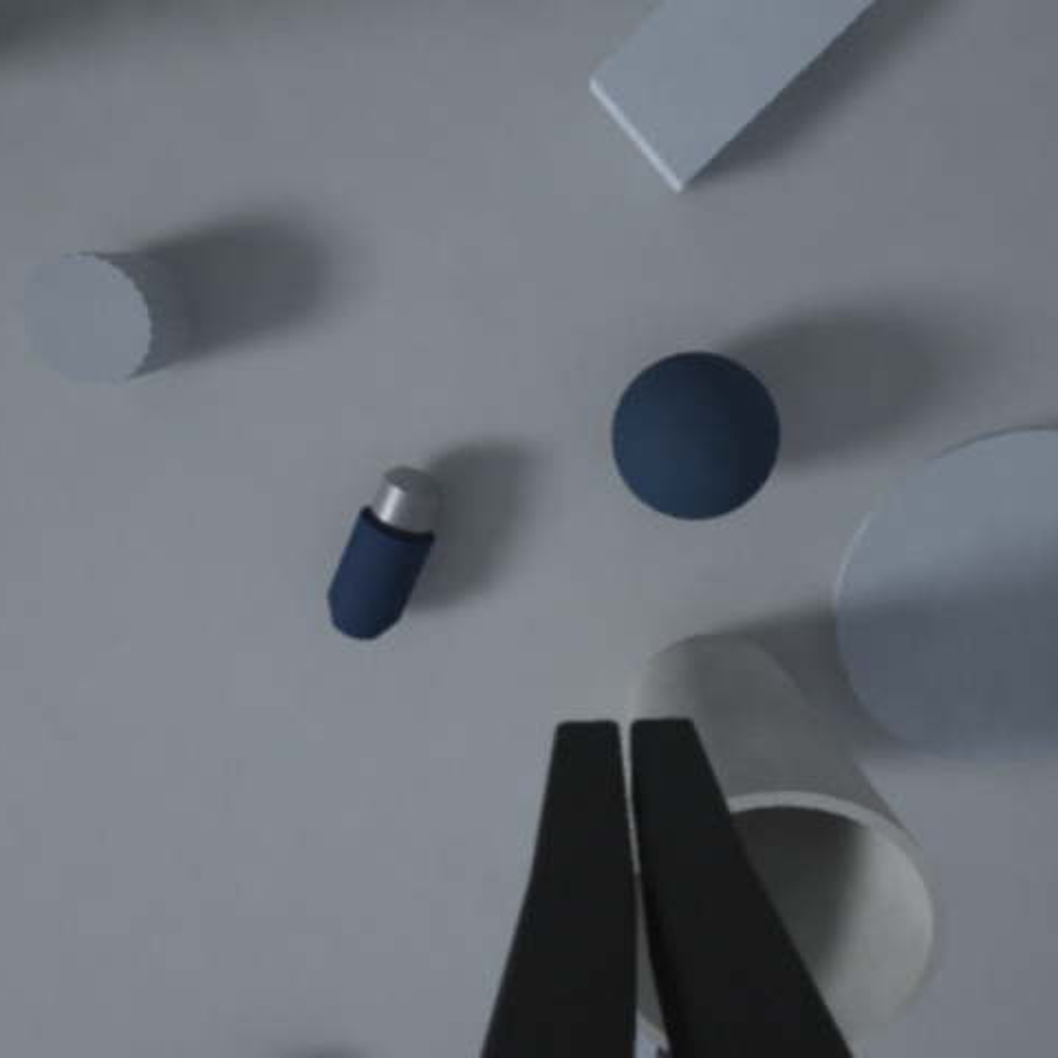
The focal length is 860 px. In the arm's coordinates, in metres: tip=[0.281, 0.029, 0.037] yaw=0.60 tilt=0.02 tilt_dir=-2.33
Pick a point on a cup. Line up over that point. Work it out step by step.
Cup: at (801, 854)
Going straight down, the gripper lands at: (604, 477)
Offset right in the picture ≈ 0.047 m
Offset up in the picture ≈ -0.088 m
Picture right, in the arm's axes = (cos(yaw), sin(yaw)) = (cos(0.60), sin(0.60)) = (0.825, 0.565)
Picture up, in the arm's axes = (-sin(yaw), cos(yaw)) = (-0.565, 0.825)
Move = offset right × picture right + offset up × picture up = 0.047 × (0.825, 0.565) + (-0.088) × (-0.565, 0.825) = (0.088, -0.046) m
New position = tip + move = (0.281, 0.029) + (0.088, -0.046) = (0.369, -0.017) m
Distance to move = √(0.088² + (-0.046)²) = 0.099 m
Lined up before the move (within 0.02 m)? 0.099 ≥ 0.02, so no
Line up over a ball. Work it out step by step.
Ball: at (695, 435)
Going straight down, the gripper lands at: (604, 477)
Offset right in the picture ≈ 0.019 m
Offset up in the picture ≈ 0.019 m
Picture right, in the arm's axes = (cos(yaw), sin(yaw)) = (cos(0.60), sin(0.60)) = (0.825, 0.565)
Picture up, in the arm's axes = (-sin(yaw), cos(yaw)) = (-0.565, 0.825)
Move = offset right × picture right + offset up × picture up = 0.019 × (0.825, 0.565) + 0.019 × (-0.565, 0.825) = (0.005, 0.026) m
New position = tip + move = (0.281, 0.029) + (0.005, 0.026) = (0.286, 0.055) m
Distance to move = √(0.005² + 0.026²) = 0.026 m
Lined up before the move (within 0.02 m)? 0.026 ≥ 0.02, so no
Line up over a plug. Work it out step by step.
Plug: at (384, 554)
Going straight down, the gripper lands at: (604, 477)
Offset right in the picture ≈ -0.055 m
Offset up in the picture ≈ -0.013 m
Picture right, in the arm's axes = (cos(yaw), sin(yaw)) = (cos(0.60), sin(0.60)) = (0.825, 0.565)
Picture up, in the arm's axes = (-sin(yaw), cos(yaw)) = (-0.565, 0.825)
Move = offset right × picture right + offset up × picture up = -0.055 × (0.825, 0.565) + (-0.013) × (-0.565, 0.825) = (-0.038, -0.042) m
New position = tip + move = (0.281, 0.029) + (-0.038, -0.042) = (0.243, -0.013) m
Distance to move = √((-0.038)² + (-0.042)²) = 0.057 m
Lined up before the move (within 0.02 m)? 0.057 ≥ 0.02, so no
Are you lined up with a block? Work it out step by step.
Block: at (710, 71)
Going straight down, the gripper lands at: (604, 477)
Offset right in the picture ≈ 0.024 m
Offset up in the picture ≈ 0.093 m
Picture right, in the arm's axes = (cos(yaw), sin(yaw)) = (cos(0.60), sin(0.60)) = (0.825, 0.565)
Picture up, in the arm's axes = (-sin(yaw), cos(yaw)) = (-0.565, 0.825)
Move = offset right × picture right + offset up × picture up = 0.024 × (0.825, 0.565) + 0.093 × (-0.565, 0.825) = (-0.033, 0.090) m
New position = tip + move = (0.281, 0.029) + (-0.033, 0.090) = (0.248, 0.119) m
Distance to move = √((-0.033)² + 0.090²) = 0.096 m
Lined up (within 0.02 m)? 0.096 ≥ 0.02, so no
